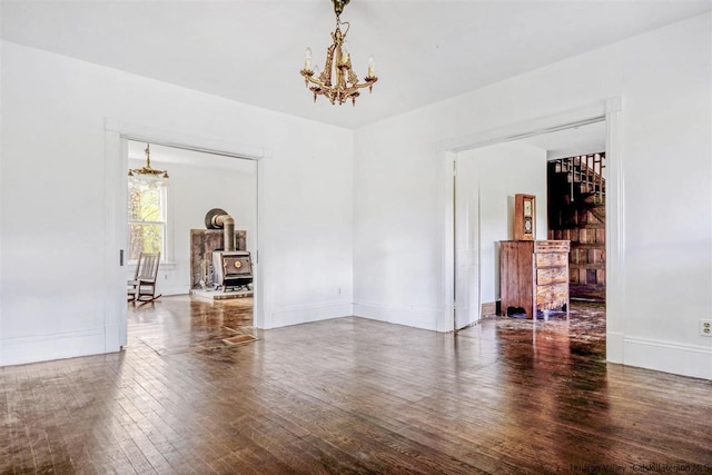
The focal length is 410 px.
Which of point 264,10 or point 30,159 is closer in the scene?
point 264,10

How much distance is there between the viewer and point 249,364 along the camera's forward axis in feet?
11.8

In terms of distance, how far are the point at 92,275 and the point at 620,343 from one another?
4787 mm

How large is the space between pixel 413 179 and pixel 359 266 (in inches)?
60.4

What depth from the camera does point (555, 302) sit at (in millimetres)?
6125

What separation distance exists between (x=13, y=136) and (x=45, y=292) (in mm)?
1377

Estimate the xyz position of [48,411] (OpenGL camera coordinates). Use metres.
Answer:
(-1.91, -1.08, -2.56)

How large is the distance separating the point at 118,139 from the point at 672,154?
16.2ft

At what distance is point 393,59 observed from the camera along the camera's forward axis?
151 inches

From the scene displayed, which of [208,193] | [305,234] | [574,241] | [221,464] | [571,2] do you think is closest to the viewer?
[221,464]

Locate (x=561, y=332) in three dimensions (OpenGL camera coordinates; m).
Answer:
(2.42, -1.12, -4.88)

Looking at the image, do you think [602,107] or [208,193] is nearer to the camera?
[602,107]

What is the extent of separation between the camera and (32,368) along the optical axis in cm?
344

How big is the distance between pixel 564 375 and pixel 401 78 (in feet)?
10.3

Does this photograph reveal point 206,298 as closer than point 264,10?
No

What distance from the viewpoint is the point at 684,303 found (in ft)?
10.6

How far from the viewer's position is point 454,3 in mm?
2961

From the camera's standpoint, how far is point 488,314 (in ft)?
20.0

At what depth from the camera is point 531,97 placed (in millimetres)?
4129

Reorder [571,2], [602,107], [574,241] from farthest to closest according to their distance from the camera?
[574,241] → [602,107] → [571,2]

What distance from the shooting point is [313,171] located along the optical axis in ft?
18.8

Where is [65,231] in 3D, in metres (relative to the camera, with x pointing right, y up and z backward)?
(-2.67, 0.05, -3.79)

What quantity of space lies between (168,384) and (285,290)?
2405mm
